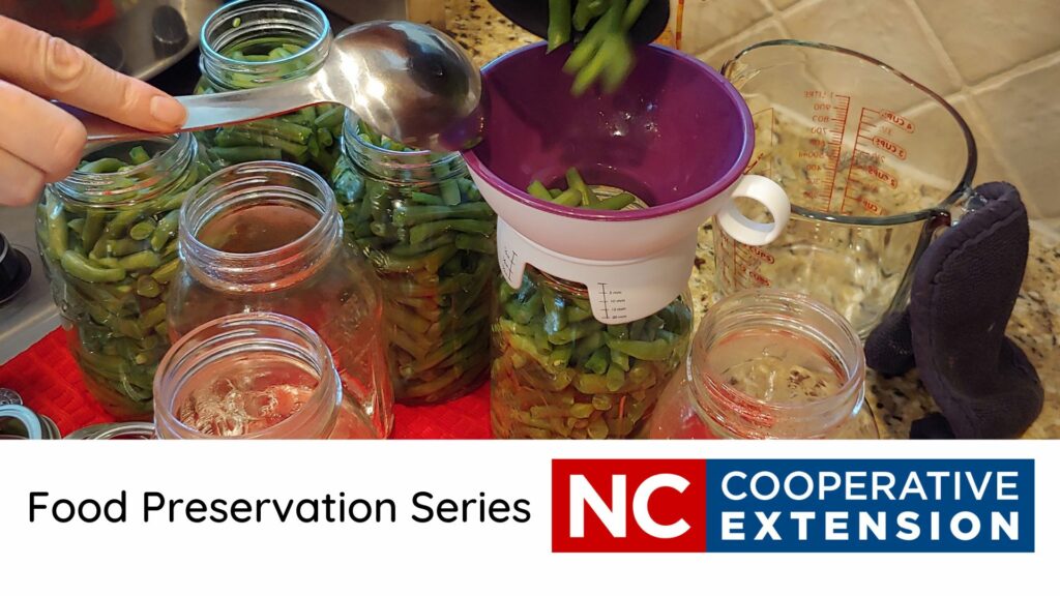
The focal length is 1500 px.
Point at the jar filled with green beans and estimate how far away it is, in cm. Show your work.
Position in the image: (423, 259)
Edges: (351, 113), (461, 394)
Size in pixels = sqrt((461 - 351)^2 + (394 - 113)^2) = 302 px
Actual size ≈ 15.9 cm
Distance = focal length * actual size / size in pixels = 1500 * 15.9 / 302 = 79.0 cm
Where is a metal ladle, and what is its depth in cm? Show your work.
Position in the image: (362, 82)
Edges: (74, 114), (480, 79)
Size in pixels = sqrt((480 - 74)^2 + (114 - 79)^2) = 408 px
Actual size ≈ 18.4 cm
Distance = focal length * actual size / size in pixels = 1500 * 18.4 / 408 = 67.6 cm
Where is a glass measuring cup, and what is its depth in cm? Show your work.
Position in the image: (844, 175)
Edges: (833, 46), (861, 336)
Size in pixels = sqrt((861 - 833)^2 + (336 - 46)^2) = 291 px
Actual size ≈ 17.4 cm
Distance = focal length * actual size / size in pixels = 1500 * 17.4 / 291 = 89.7 cm
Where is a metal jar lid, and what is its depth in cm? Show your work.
Position in the image: (115, 431)
Edges: (66, 436), (153, 428)
Size in pixels = sqrt((153 - 66)^2 + (436 - 428)^2) = 87 px
Actual size ≈ 4.6 cm
Distance = focal length * actual size / size in pixels = 1500 * 4.6 / 87 = 79.3 cm
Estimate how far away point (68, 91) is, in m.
0.643
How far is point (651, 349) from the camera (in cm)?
72.8
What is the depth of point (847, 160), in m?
0.911
